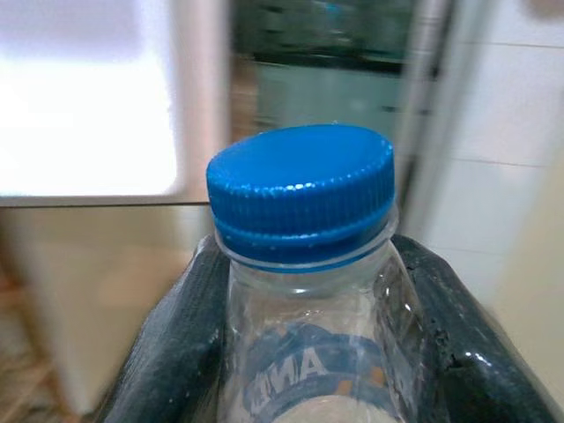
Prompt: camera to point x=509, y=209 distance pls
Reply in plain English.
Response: Point x=509, y=209 has a depth from the camera of 95.6 cm.

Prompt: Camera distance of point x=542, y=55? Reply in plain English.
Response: Looking through the camera, point x=542, y=55 is about 80.9 cm away.

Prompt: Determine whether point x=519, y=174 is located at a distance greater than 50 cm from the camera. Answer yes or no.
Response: Yes.

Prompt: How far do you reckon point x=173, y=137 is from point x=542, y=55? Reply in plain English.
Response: Between point x=173, y=137 and point x=542, y=55, the distance is 88.2 cm.

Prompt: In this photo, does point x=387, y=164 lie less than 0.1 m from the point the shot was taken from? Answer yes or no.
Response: Yes.

